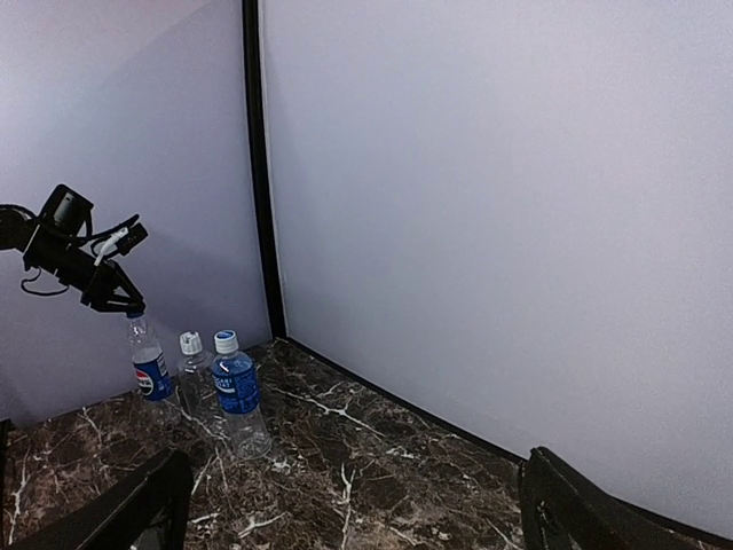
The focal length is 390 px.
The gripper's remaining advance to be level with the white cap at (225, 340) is 14.0 in.
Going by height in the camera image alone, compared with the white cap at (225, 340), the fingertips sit lower.
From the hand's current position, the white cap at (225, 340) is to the left.
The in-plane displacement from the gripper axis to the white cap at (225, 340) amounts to 7.0 in to the left and 8.3 in down.
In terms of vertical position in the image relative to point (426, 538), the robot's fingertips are further up.
